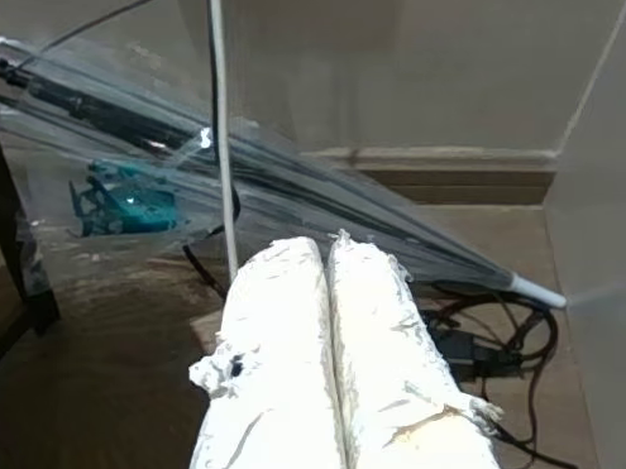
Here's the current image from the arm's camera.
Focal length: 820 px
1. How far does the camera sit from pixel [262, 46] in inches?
Roughly 30.6 inches.
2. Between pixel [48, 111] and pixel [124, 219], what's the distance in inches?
Roughly 4.9 inches.
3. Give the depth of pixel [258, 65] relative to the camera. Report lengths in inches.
Roughly 31.5 inches.
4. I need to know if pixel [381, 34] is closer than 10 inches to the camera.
No.
